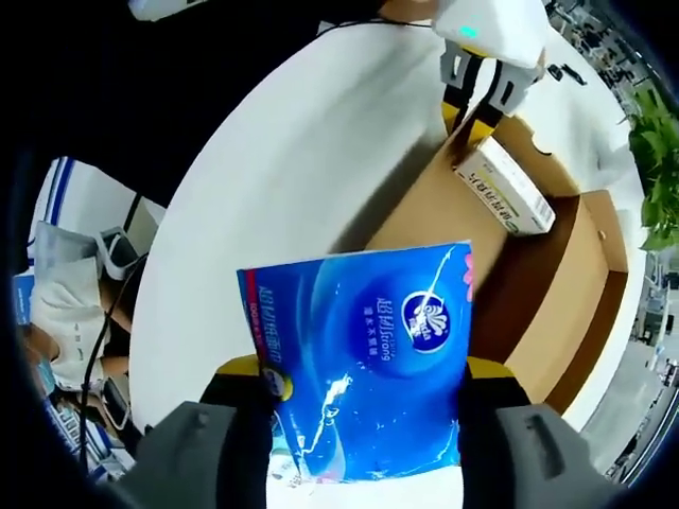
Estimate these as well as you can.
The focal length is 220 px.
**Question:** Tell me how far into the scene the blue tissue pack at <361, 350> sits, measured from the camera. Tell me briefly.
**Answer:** Around 7.2 centimetres.

